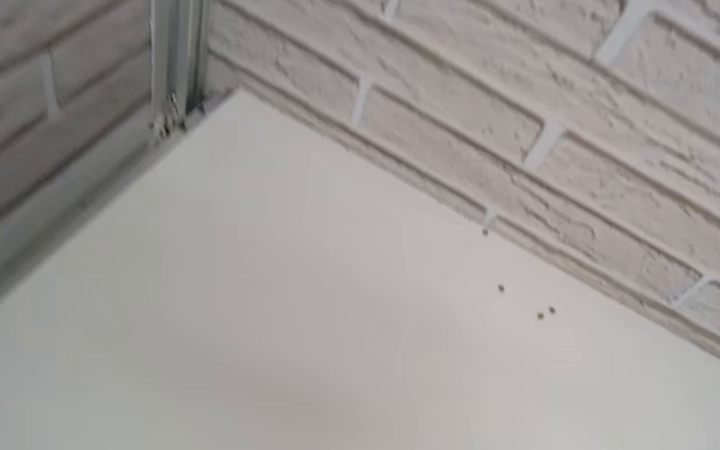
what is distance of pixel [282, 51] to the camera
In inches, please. roughly 18.7 inches
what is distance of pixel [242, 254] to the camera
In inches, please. roughly 15.2 inches
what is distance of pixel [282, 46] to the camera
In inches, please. roughly 18.6 inches
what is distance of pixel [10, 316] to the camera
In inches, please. roughly 12.4 inches
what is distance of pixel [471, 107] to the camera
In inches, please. roughly 17.2 inches
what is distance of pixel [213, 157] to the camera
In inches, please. roughly 17.4 inches
